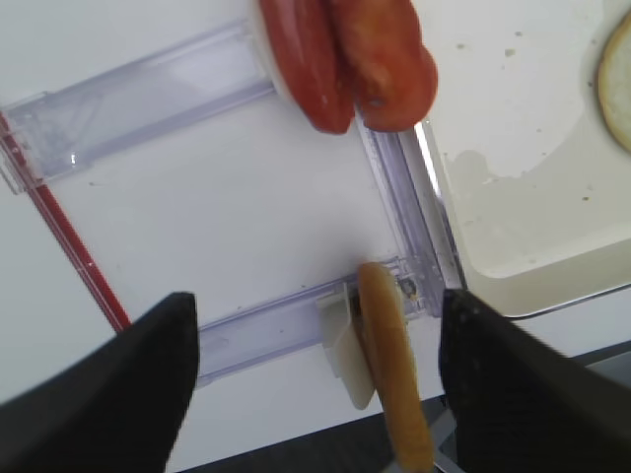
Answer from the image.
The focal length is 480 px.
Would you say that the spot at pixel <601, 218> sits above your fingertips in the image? Yes.
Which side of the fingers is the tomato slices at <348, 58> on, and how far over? 0.5 in to the right.
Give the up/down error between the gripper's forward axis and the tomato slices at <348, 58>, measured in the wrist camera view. 2.3 in up.
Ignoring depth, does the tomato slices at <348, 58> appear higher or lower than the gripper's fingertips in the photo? Higher.
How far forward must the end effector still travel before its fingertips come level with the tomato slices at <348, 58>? Around 3.6 in.
